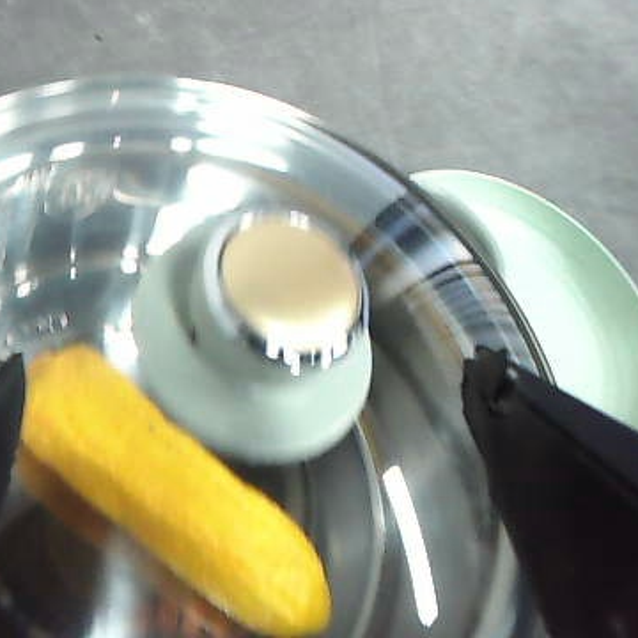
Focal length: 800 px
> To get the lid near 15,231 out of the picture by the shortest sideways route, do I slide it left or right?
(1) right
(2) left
2
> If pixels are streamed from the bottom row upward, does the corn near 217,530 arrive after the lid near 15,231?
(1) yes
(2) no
2
